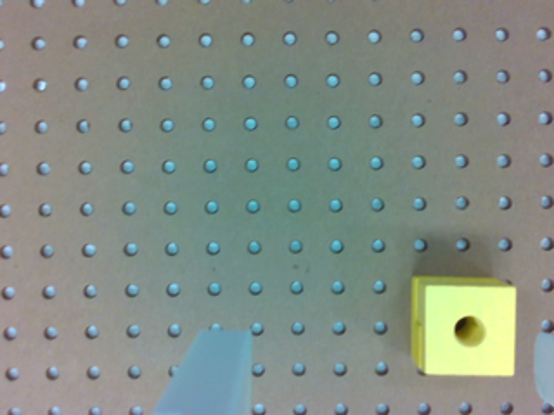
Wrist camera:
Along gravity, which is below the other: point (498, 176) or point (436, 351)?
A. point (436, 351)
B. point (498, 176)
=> B. point (498, 176)
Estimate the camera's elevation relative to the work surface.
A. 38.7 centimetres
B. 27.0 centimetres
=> A. 38.7 centimetres
